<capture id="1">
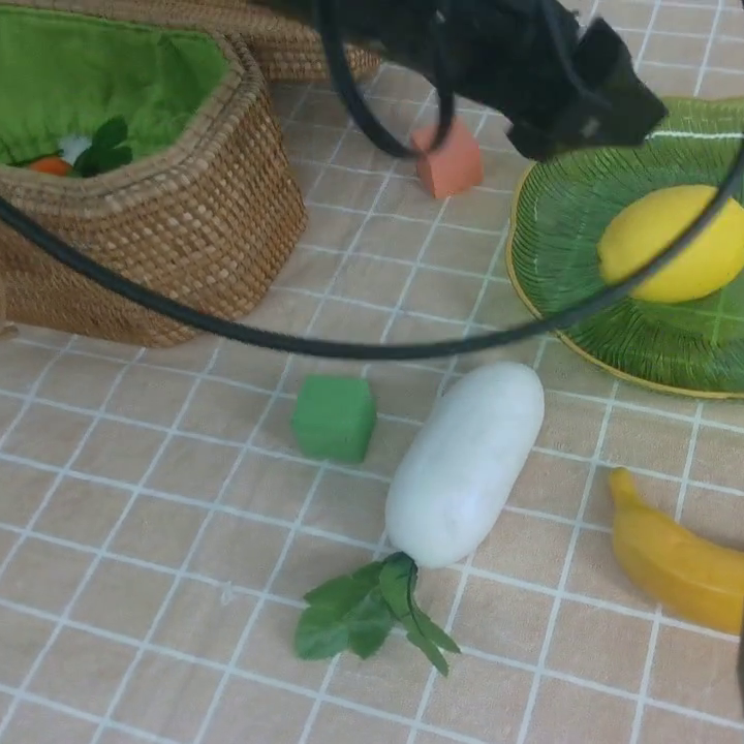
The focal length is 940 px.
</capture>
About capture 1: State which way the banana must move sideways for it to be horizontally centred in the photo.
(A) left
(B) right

(A)

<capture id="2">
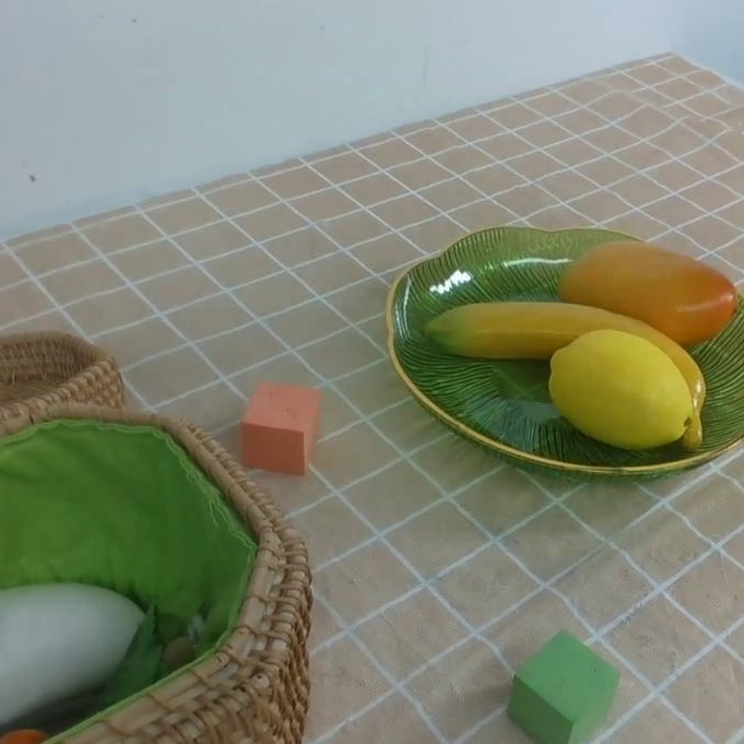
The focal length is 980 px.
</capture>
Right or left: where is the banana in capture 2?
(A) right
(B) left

(A)

